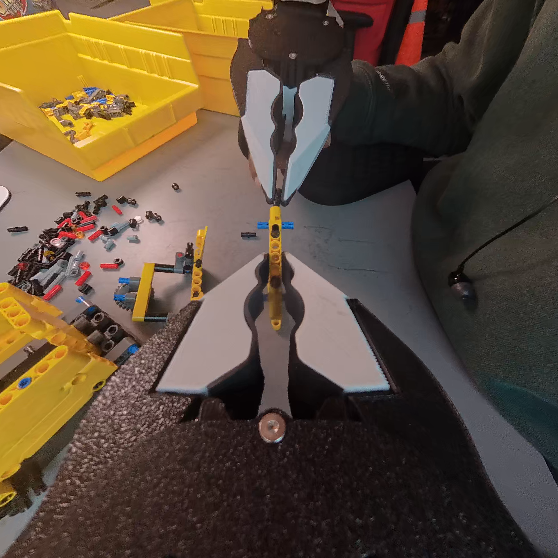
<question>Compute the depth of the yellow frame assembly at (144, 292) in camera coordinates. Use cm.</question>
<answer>19.0 centimetres</answer>
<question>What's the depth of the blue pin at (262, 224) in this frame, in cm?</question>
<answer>16.4 centimetres</answer>
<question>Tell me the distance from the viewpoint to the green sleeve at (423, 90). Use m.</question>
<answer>0.280 metres</answer>
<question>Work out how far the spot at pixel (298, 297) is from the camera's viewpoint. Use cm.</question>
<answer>10.0 centimetres</answer>
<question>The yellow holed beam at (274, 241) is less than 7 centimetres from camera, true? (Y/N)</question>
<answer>N</answer>
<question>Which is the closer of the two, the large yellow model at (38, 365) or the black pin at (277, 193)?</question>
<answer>The large yellow model</answer>
